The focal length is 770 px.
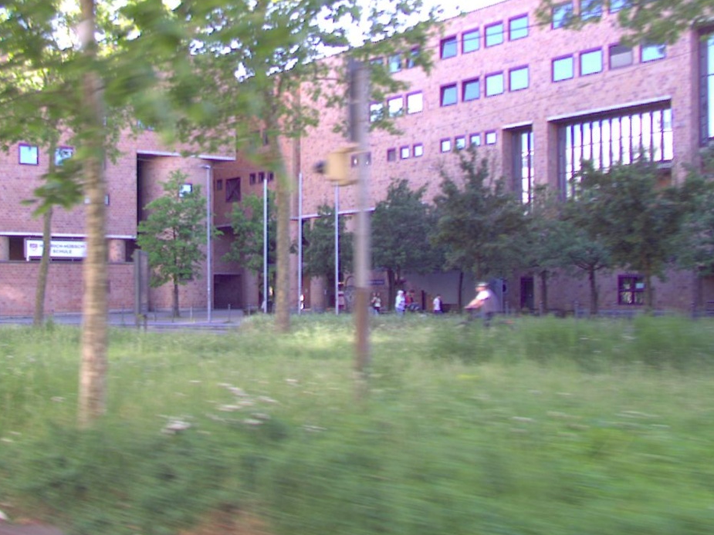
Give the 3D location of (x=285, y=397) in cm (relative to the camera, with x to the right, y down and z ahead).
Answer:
(-77, 136, 825)

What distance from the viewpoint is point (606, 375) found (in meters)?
12.1

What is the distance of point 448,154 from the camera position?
56.1 meters

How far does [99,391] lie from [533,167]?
46.3 meters

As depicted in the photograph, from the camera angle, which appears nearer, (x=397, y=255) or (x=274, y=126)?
(x=274, y=126)

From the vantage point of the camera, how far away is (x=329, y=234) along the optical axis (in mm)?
48061

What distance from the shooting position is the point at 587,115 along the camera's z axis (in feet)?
163

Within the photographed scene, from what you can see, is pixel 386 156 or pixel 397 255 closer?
pixel 397 255

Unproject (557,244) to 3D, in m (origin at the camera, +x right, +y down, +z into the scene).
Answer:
(9.22, -1.01, 37.61)

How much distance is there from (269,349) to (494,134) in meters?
41.3

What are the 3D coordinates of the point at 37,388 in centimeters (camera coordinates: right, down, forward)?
(-336, 125, 771)

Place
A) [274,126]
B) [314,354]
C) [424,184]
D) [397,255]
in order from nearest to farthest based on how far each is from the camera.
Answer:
[314,354] < [274,126] < [397,255] < [424,184]

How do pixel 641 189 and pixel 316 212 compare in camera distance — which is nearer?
pixel 641 189

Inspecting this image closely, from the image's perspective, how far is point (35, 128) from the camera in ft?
21.8

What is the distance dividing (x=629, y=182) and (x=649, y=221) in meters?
1.88

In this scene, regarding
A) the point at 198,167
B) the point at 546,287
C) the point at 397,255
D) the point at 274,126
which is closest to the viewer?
the point at 274,126

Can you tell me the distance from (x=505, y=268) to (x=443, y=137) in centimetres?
1882

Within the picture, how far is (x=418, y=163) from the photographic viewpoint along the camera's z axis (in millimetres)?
57761

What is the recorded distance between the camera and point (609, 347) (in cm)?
1375

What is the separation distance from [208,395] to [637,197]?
20.9m

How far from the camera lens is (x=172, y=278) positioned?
161ft

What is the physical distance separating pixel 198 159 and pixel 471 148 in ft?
122

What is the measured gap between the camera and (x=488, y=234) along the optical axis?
29370 mm
